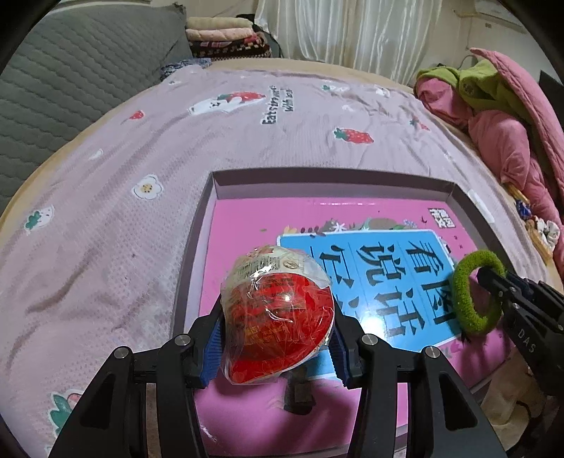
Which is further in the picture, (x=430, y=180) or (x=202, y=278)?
(x=430, y=180)

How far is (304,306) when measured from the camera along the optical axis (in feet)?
0.259

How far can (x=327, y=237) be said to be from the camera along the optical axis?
0.181 metres

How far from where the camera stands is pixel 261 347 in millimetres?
75

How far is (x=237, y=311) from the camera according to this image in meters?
0.081

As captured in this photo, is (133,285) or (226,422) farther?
(133,285)

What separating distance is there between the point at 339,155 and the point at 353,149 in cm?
3.6

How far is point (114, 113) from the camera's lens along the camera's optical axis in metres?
0.417

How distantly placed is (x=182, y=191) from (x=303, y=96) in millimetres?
388

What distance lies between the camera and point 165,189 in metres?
0.207

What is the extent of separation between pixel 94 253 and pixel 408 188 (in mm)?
340

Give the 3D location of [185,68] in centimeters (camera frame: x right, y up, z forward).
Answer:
(-36.0, 67.5, 58.8)

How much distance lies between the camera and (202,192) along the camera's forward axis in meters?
0.171

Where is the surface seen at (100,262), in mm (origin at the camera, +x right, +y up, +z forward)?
(-161, -19, 149)

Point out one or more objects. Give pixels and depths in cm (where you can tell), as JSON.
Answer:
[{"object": "mauve strawberry-print bedsheet", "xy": [105, 211], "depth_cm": 17.8}, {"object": "shallow box", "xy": [317, 175], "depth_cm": 20.5}, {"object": "grey headboard", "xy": [71, 70]}, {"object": "green hair tie", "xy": [472, 292]}]

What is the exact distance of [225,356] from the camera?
85mm

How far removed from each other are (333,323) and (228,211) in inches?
5.72
